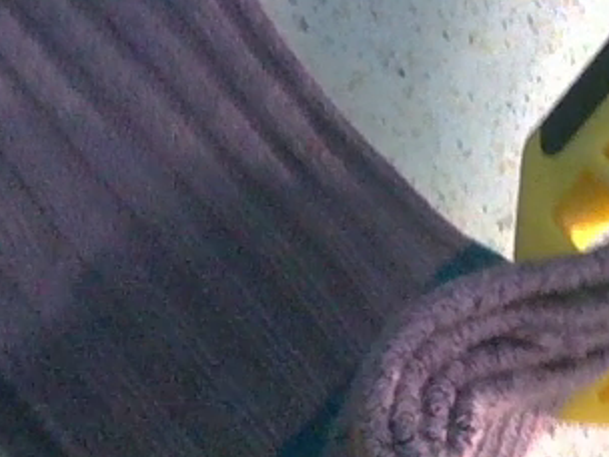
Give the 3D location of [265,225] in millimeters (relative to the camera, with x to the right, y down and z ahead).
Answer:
(-7, -1, 153)

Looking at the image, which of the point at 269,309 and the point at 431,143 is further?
the point at 431,143

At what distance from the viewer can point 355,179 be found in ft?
0.551

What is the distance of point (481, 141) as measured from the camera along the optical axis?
19.3 cm

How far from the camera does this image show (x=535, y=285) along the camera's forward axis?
0.319ft

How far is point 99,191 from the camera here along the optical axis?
0.139 m

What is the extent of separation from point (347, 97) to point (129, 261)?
64mm

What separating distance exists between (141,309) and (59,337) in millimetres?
14

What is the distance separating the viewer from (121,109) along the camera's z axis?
0.146 metres

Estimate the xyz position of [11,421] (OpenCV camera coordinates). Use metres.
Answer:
(-0.043, 0.028, 0.120)

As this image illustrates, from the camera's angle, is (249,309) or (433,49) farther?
(433,49)

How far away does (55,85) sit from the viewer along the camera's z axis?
0.141 m

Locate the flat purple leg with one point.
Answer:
(65, 171)

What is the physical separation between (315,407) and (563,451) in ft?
0.223

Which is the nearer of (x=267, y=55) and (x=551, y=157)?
(x=551, y=157)

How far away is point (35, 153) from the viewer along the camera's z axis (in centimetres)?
13.5

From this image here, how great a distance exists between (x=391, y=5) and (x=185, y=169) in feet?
0.248

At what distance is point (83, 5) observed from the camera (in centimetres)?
14.9
